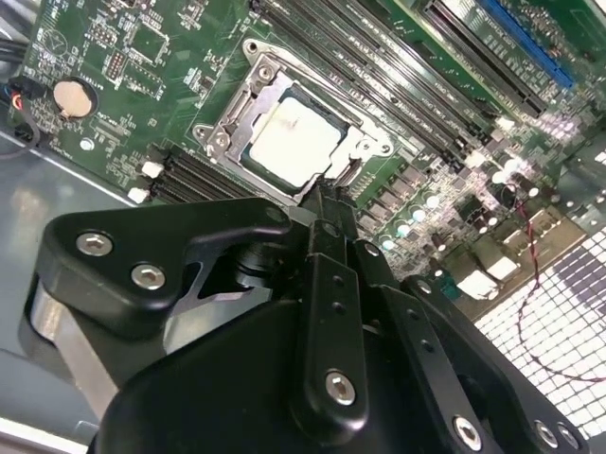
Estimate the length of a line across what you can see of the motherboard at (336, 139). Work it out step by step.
True size ~ 32.6 cm
Edge pixels: (47, 139), (598, 139)
Size in pixels = 598 - 47 = 551 px
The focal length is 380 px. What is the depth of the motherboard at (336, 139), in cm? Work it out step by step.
Distance = focal length * true size / size in pixels = 380 * 32.6 / 551 = 22.5 cm
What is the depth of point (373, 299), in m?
0.101
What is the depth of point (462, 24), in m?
0.185
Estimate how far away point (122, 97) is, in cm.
20.9
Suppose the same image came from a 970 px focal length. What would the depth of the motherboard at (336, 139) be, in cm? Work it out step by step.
Distance = focal length * true size / size in pixels = 970 * 32.6 / 551 = 57.4 cm
